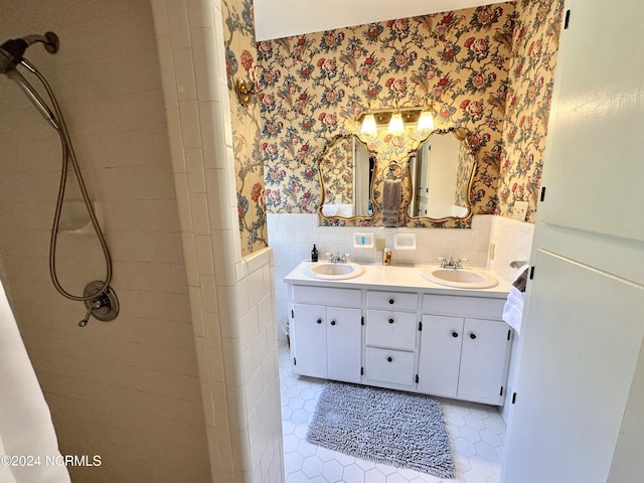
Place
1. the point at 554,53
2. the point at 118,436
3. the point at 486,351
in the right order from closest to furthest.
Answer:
the point at 118,436 < the point at 554,53 < the point at 486,351

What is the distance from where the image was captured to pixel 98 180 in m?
0.85

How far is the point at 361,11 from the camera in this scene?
1.77m

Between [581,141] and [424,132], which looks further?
[424,132]

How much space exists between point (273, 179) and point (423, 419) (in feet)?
7.16

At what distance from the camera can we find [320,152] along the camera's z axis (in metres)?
2.23

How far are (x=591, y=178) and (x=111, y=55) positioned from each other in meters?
1.38

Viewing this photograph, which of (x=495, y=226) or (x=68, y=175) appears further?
(x=495, y=226)

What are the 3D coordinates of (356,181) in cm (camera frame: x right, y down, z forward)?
(29, -50, 220)

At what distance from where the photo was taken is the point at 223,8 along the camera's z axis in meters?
0.69

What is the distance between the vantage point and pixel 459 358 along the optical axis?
5.80ft

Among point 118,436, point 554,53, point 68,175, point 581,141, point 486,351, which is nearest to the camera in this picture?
point 581,141

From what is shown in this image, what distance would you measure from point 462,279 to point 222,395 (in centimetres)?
184

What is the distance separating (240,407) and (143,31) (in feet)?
3.72

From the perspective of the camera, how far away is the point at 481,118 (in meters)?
1.92

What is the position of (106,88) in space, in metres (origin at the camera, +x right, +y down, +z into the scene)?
(-0.65, -0.46, 0.79)

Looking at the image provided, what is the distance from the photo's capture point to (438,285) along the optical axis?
1729 millimetres

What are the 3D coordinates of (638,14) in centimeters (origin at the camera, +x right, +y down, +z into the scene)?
(68, -49, 56)

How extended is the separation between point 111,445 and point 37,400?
1.12 m

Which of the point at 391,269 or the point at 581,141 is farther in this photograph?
the point at 391,269

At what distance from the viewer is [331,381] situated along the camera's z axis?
209cm

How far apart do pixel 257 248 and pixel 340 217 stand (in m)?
1.45

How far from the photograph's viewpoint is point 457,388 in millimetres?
1813
